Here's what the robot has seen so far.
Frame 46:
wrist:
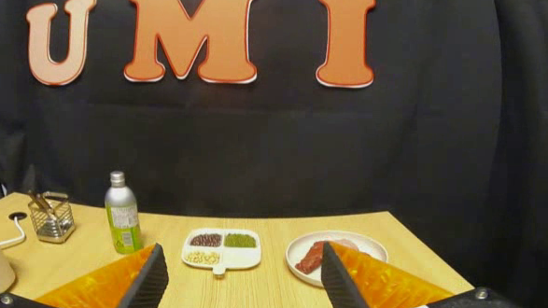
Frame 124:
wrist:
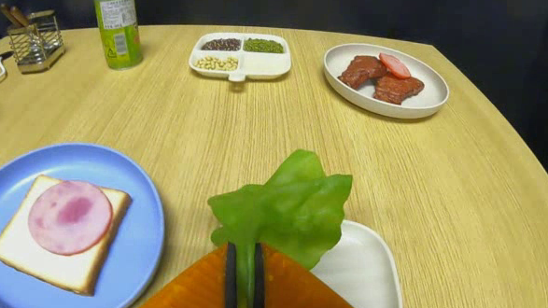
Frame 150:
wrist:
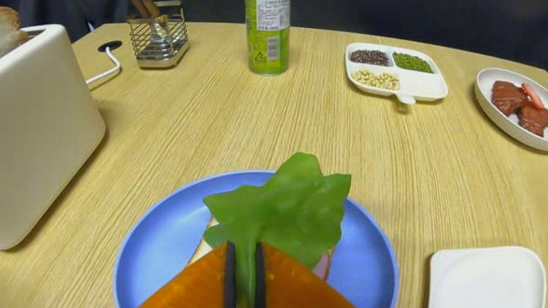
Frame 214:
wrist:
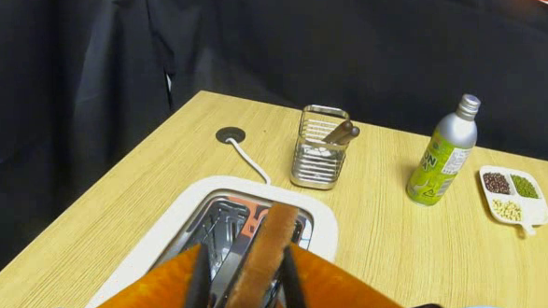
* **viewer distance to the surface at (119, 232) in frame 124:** 229 millimetres.
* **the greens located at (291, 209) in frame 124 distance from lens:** 163 millimetres.
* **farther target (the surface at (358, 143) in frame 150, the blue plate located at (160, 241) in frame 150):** The surface at (358, 143) in frame 150.
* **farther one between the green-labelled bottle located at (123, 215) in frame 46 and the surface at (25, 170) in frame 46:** The surface at (25, 170) in frame 46.
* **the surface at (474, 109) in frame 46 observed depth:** 784 millimetres.
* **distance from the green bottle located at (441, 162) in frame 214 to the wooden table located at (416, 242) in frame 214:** 134 millimetres.
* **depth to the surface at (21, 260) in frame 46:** 423 millimetres.
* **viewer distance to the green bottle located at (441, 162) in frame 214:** 396 millimetres.
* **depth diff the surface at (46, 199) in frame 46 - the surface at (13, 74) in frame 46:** -230 millimetres.
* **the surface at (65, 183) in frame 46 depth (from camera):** 852 millimetres.
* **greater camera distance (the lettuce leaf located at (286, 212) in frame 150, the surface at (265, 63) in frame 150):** The surface at (265, 63) in frame 150.
